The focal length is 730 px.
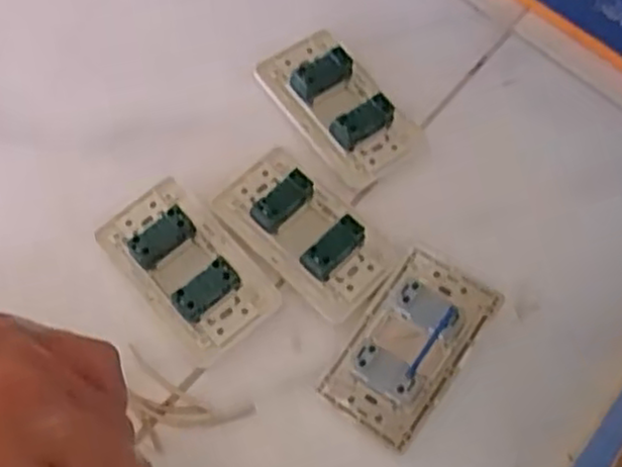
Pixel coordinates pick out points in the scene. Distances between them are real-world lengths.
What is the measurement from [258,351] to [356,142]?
0.155 metres

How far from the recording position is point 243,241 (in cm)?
48.0

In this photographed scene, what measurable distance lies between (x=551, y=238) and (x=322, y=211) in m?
0.154

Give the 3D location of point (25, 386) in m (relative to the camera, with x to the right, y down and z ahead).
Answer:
(-0.085, 0.046, 0.217)

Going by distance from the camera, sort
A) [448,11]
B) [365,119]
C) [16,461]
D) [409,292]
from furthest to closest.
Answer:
[448,11] → [365,119] → [409,292] → [16,461]

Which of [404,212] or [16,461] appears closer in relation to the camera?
[16,461]

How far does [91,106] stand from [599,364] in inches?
15.22

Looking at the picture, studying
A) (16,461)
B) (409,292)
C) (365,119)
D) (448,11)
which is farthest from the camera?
(448,11)

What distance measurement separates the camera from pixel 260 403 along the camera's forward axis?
456 mm

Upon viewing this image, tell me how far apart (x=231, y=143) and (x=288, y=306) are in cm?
12.4

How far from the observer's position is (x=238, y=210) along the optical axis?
0.482 m

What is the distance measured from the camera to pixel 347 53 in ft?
1.657

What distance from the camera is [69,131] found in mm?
517

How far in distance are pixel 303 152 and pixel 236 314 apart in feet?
0.403

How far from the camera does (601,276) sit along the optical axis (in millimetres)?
475

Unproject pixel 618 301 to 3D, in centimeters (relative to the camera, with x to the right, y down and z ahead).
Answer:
(19.8, 4.4, 47.0)

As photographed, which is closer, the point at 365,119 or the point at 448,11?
the point at 365,119

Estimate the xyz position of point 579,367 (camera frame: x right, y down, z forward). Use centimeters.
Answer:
(17.1, 8.5, 46.4)

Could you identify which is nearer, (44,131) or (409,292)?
(409,292)

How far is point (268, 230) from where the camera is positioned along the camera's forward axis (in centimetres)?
47.8

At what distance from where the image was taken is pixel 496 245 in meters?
0.488

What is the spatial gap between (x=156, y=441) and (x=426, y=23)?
351 mm

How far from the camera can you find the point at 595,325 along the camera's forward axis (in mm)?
470
